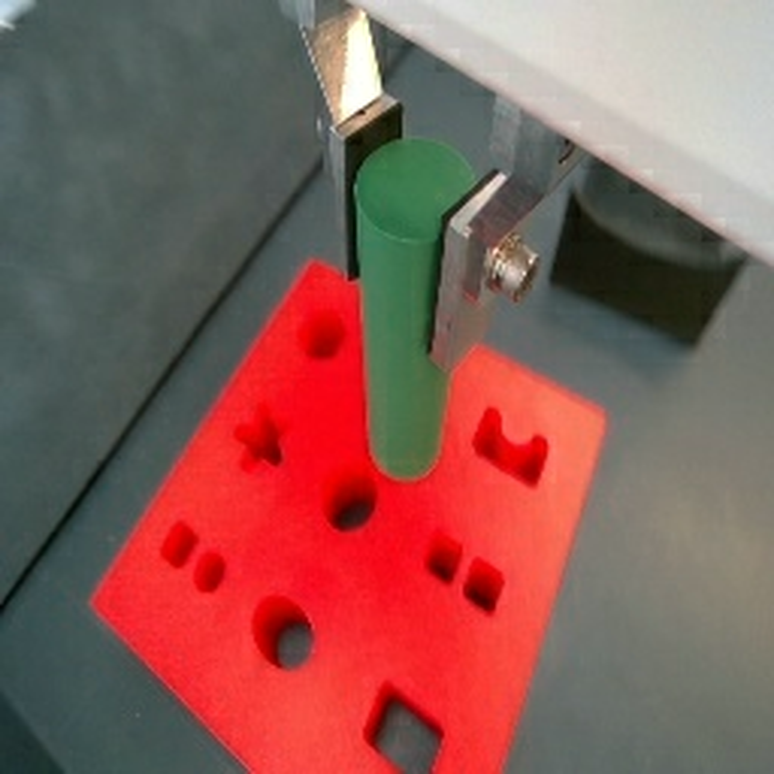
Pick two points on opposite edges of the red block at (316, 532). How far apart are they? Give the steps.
Actual span ≈ 22.8 cm
Edges: (180, 463), (538, 645)
Apparent span = √((538 - 180)² + (645 - 463)²) = 402 px
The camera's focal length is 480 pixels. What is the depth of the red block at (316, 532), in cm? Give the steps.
Depth = focal length × actual span / apparent span = 480 × 22.8 / 402 = 27.2 cm
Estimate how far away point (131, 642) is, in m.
0.262
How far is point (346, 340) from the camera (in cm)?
33.5
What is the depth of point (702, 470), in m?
0.326
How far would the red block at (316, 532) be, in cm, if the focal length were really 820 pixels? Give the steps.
Depth = focal length × actual span / apparent span = 820 × 22.8 / 402 = 46.5 cm
